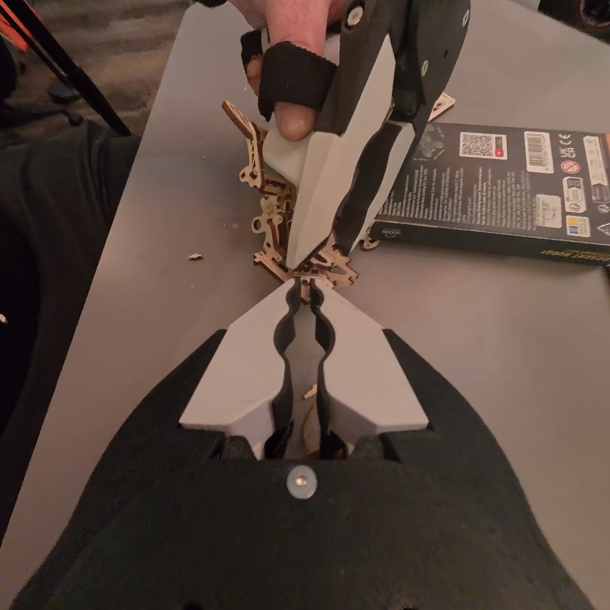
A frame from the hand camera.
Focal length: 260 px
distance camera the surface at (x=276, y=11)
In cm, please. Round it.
From the lens, the surface at (x=276, y=11) is about 11 centimetres away.
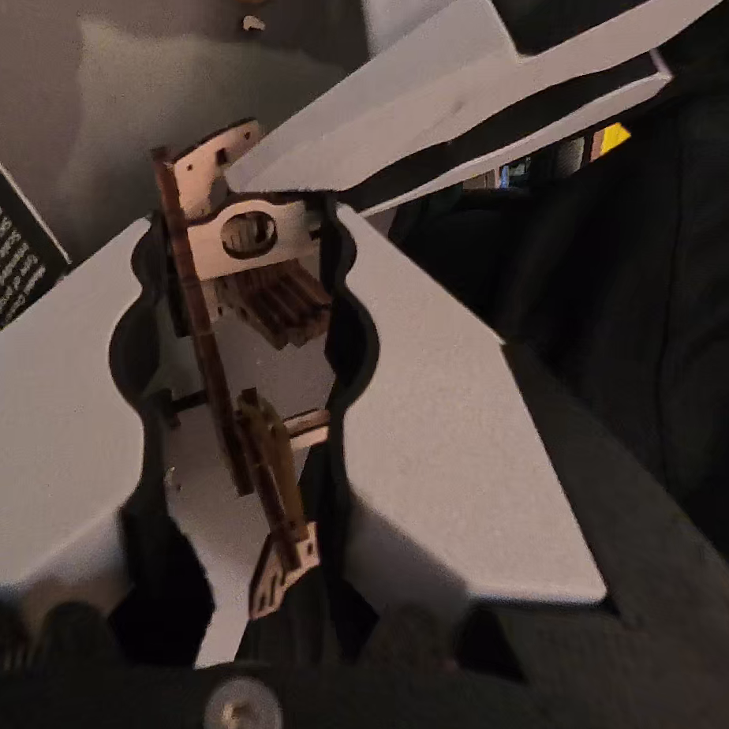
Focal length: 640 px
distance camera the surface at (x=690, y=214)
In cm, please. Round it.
From the lens, the surface at (x=690, y=214) is about 32 centimetres away.
